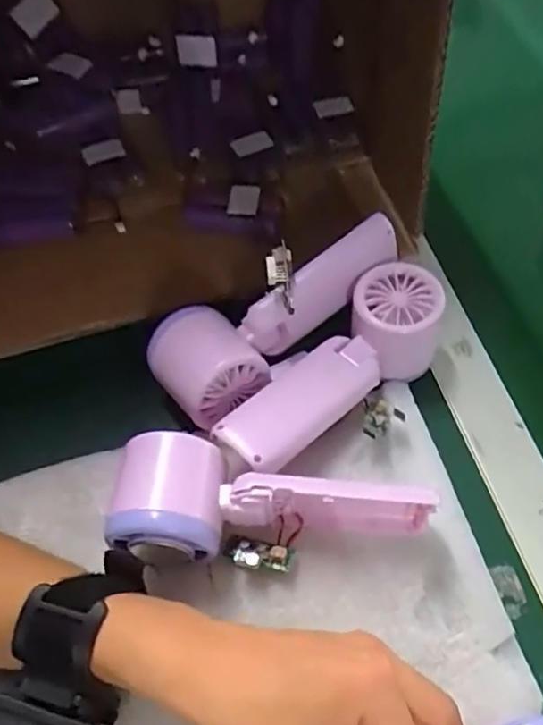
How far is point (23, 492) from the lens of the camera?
360 mm

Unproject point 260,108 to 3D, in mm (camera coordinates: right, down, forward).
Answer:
(-5, -192, 521)

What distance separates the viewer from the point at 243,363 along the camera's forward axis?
346mm

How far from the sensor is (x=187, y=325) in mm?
362

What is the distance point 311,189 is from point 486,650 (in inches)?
14.16

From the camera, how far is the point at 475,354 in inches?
15.73

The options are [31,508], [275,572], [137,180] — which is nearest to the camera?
[275,572]

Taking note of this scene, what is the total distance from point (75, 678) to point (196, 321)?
0.652 ft

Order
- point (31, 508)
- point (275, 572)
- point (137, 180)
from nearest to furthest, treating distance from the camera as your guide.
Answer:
point (275, 572)
point (31, 508)
point (137, 180)

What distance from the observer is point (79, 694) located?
0.822 ft

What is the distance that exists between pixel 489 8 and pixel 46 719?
82.6 centimetres

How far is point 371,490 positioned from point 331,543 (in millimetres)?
50

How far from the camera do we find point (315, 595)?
0.30m

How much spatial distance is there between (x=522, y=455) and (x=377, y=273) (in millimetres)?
144

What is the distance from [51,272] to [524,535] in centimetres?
36.4

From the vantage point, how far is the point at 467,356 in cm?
39.9

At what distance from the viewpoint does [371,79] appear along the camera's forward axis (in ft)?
1.66

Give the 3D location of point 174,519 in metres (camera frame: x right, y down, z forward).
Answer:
(-0.045, 0.075, 0.281)

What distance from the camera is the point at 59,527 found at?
0.34 meters

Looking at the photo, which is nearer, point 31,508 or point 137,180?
point 31,508

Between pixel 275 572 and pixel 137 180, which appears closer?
pixel 275 572

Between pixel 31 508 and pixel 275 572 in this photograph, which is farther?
pixel 31 508

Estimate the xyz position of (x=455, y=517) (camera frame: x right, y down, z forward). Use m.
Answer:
(0.103, 0.087, 0.320)
